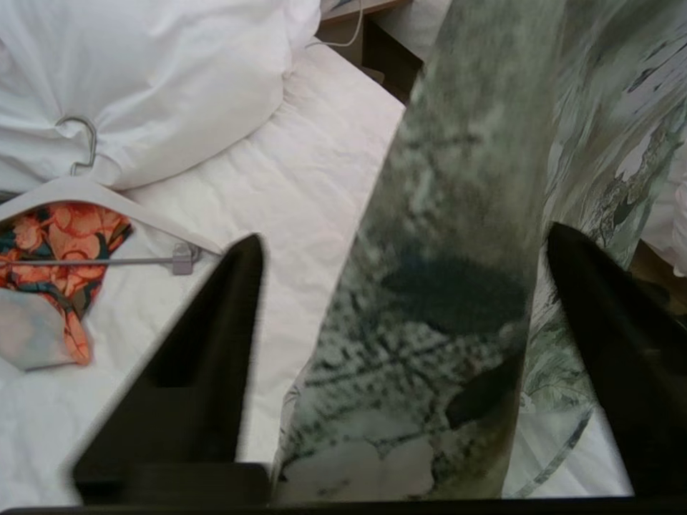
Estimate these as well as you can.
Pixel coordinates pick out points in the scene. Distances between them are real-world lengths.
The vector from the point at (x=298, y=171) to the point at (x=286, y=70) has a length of 9 inches.
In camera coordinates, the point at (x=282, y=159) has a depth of 35 inches.
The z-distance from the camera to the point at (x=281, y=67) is 35 inches.
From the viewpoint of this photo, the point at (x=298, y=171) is 34 inches away.
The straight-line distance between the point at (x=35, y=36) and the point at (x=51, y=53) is 1 inch.
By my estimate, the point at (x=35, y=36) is 27 inches from the camera.
